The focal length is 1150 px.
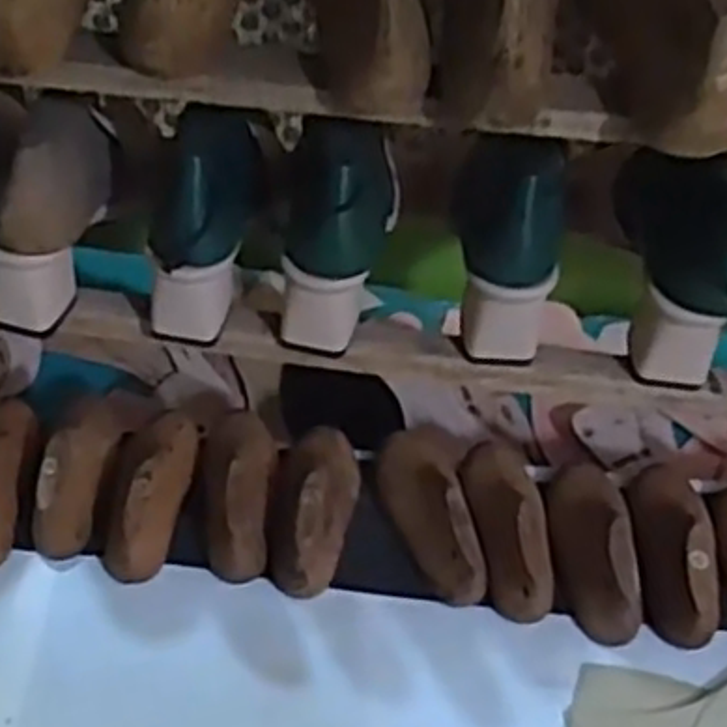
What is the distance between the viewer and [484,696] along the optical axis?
2.278 ft

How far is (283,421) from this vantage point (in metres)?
1.021

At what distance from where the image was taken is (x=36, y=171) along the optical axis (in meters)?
0.665

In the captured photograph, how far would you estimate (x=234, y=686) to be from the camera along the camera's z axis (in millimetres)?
684

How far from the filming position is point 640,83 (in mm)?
595

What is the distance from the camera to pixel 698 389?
747 millimetres

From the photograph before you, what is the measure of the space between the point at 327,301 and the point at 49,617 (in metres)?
0.267

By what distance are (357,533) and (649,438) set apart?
0.390 metres

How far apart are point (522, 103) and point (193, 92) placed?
0.562ft

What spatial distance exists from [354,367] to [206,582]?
173mm

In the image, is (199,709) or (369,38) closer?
(369,38)

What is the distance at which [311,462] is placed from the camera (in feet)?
2.463

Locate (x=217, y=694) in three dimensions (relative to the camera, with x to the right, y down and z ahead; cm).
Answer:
(-8.8, 20.0, 68.0)

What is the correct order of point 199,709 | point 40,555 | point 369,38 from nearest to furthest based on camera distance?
point 369,38 → point 199,709 → point 40,555

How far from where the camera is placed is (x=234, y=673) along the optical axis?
0.691m

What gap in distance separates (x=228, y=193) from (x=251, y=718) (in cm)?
32.0

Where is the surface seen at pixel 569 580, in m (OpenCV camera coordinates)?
(0.132, 0.140, 0.748)

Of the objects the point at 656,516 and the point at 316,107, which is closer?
the point at 316,107

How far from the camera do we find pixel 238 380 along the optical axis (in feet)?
3.412

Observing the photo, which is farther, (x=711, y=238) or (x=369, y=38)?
(x=711, y=238)

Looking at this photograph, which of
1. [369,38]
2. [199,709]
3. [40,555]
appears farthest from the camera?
[40,555]

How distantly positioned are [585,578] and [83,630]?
320mm

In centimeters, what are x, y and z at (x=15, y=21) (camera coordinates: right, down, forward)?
(-17.2, -16.9, 56.6)
